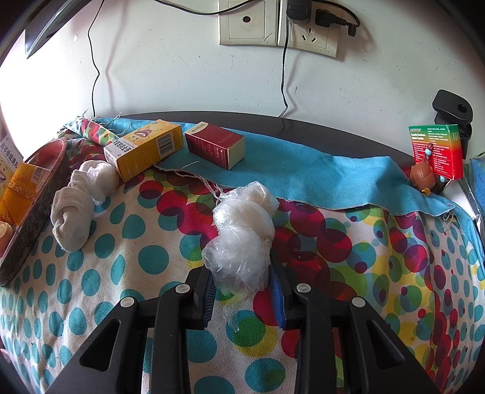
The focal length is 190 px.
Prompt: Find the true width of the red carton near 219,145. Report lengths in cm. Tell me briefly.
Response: 3.7 centimeters or so.

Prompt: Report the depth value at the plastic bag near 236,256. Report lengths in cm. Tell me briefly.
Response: Looks like 9.2 centimeters.

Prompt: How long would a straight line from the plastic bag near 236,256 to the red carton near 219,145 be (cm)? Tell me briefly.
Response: Estimated: 11.5 centimeters.

